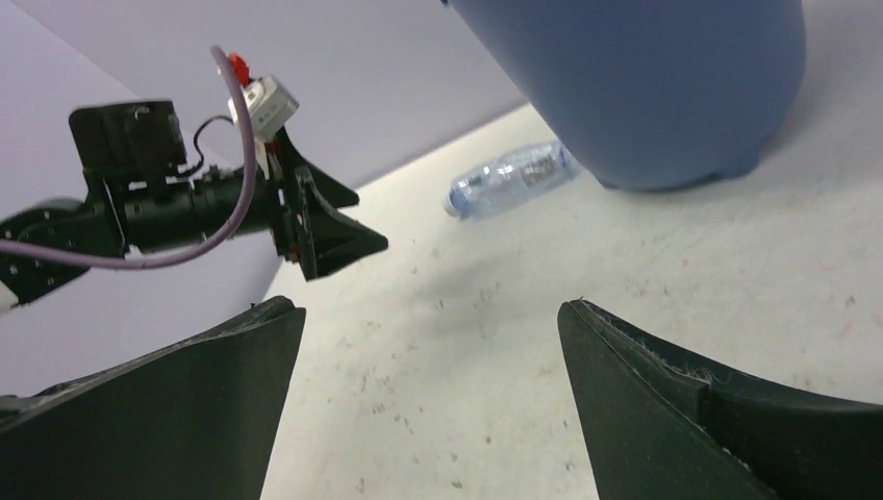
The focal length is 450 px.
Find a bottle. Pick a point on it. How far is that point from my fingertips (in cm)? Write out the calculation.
Where the fingertips would meet: pixel (428, 304), depth ≈ 14.9 cm
Bottle: pixel (510, 179), depth ≈ 55.4 cm
Ahead = object depth - fingertip depth = 55.4 - 14.9 = 40.5 cm
Right of the fingertips ≈ 9.2 cm
Down from the fingertips ≈ -10.3 cm
Straight-line distance = sqrt(ahead^2 + right^2 + down^2) = sqrt(40.5^2 + 9.2^2 + (-10.3)^2) = 42.8 cm
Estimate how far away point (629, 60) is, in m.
0.30
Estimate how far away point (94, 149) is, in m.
0.33
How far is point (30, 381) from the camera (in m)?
0.66
